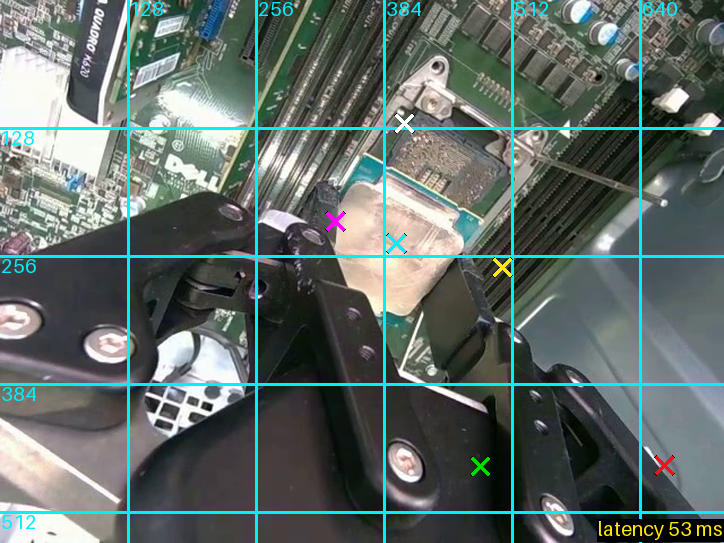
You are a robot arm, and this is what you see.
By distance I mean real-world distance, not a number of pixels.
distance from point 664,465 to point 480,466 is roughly 12.3 cm
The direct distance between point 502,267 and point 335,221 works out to 13.9 cm.
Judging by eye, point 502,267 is 24.0 cm from the camera.
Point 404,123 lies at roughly 19.8 cm from the camera.
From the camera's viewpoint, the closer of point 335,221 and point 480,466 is point 480,466.
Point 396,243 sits 14.3 cm from the camera.
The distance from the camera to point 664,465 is 15.7 cm.
